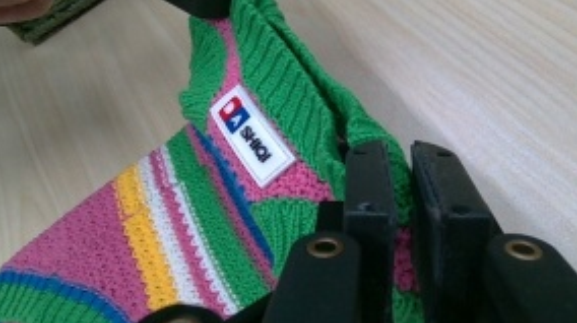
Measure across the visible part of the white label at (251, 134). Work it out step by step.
Physical size ≈ 1.3 cm
Opposite edges: (233, 148), (269, 122)
Apparent size = sqrt((269 - 233)^2 + (148 - 122)^2) = 44 px
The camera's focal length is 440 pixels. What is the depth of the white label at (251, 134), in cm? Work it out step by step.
Distance = focal length * physical size / apparent size = 440 * 1.3 / 44 = 13.0 cm
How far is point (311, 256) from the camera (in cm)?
6.7
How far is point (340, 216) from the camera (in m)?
0.085
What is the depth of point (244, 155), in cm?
12.6
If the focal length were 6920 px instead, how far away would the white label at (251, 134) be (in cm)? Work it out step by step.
Distance = focal length * physical size / apparent size = 6920 * 1.3 / 44 = 204.5 cm
